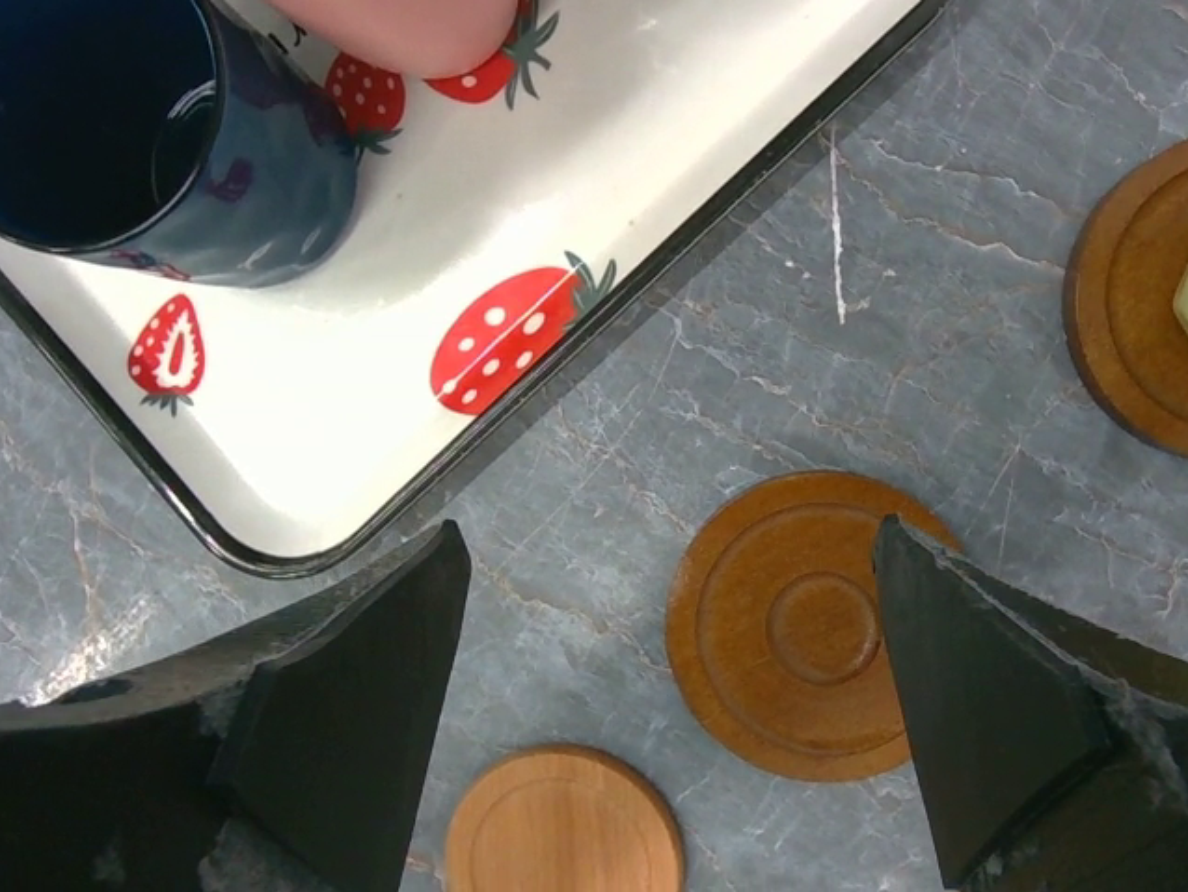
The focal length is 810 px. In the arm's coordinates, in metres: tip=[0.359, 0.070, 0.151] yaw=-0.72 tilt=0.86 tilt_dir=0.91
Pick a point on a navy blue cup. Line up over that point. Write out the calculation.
Navy blue cup: at (140, 148)
Spot straight below the gripper: (705, 484)
Error right in the image ≈ -0.204 m
Error up in the image ≈ 0.123 m
Image right, in the arm's axes = (cos(yaw), sin(yaw)) = (cos(-0.72), sin(-0.72)) = (0.752, -0.659)
Image up, in the arm's axes = (-sin(yaw), cos(yaw)) = (0.659, 0.752)
Move = error right * image right + error up * image up = -0.204 * (0.752, -0.659) + 0.123 * (0.659, 0.752) = (-0.072, 0.227) m
New position = tip + move = (0.359, 0.070) + (-0.072, 0.227) = (0.287, 0.297) m
Length of the move = sqrt((-0.072)^2 + 0.227^2) = 0.238 m
Lined up to begin with (within 0.02 m)? 0.238 >= 0.02, so no
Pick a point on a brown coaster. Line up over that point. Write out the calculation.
Brown coaster: at (771, 624)
Spot straight below the gripper: (705, 484)
Error right in the image ≈ 0.023 m
Error up in the image ≈ -0.049 m
Image right, in the arm's axes = (cos(yaw), sin(yaw)) = (cos(-0.72), sin(-0.72)) = (0.752, -0.659)
Image up, in the arm's axes = (-sin(yaw), cos(yaw)) = (0.659, 0.752)
Move = error right * image right + error up * image up = 0.023 * (0.752, -0.659) + (-0.049) * (0.659, 0.752) = (-0.015, -0.052) m
New position = tip + move = (0.359, 0.070) + (-0.015, -0.052) = (0.344, 0.018) m
Length of the move = sqrt((-0.015)^2 + (-0.052)^2) = 0.054 m
Lined up to begin with (within 0.02 m)? 0.054 >= 0.02, so no
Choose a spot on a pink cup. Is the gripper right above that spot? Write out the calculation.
Pink cup: at (427, 38)
Spot straight below the gripper: (705, 484)
Error right in the image ≈ -0.084 m
Error up in the image ≈ 0.141 m
Image right, in the arm's axes = (cos(yaw), sin(yaw)) = (cos(-0.72), sin(-0.72)) = (0.752, -0.659)
Image up, in the arm's axes = (-sin(yaw), cos(yaw)) = (0.659, 0.752)
Move = error right * image right + error up * image up = -0.084 * (0.752, -0.659) + 0.141 * (0.659, 0.752) = (0.030, 0.161) m
New position = tip + move = (0.359, 0.070) + (0.030, 0.161) = (0.389, 0.231) m
Length of the move = sqrt(0.030^2 + 0.161^2) = 0.164 m
Lined up (within 0.02 m)? 0.164 >= 0.02, so no
